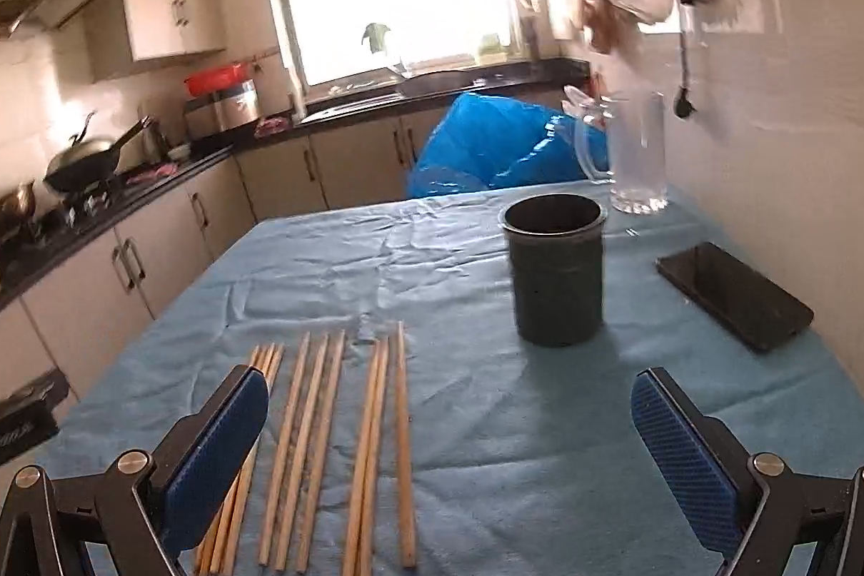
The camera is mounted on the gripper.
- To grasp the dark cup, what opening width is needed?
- 6.8 cm
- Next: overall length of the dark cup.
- 12.2 cm
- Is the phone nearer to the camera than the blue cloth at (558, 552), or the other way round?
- the blue cloth
